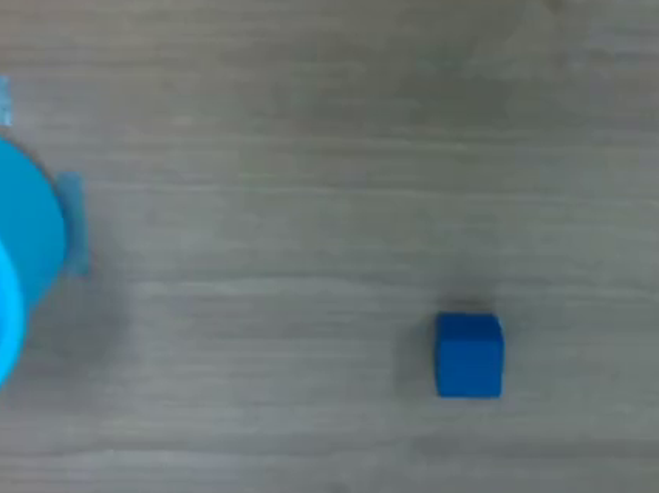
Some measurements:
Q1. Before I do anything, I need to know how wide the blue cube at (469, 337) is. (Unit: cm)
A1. about 2.6 centimetres

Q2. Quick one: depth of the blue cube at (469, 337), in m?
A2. about 0.369 metres

